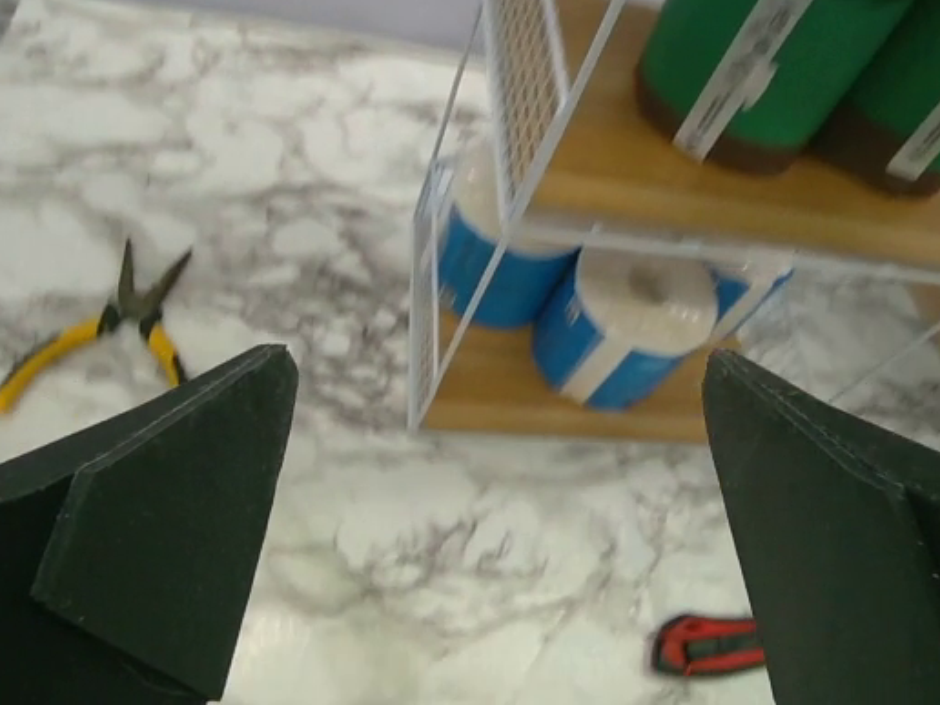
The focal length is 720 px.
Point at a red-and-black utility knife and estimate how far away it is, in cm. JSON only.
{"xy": [694, 645], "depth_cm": 47.4}
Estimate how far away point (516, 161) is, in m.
0.343
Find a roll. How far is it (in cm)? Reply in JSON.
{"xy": [622, 321], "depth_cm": 48.2}
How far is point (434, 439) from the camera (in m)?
0.519
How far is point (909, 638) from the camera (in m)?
0.070
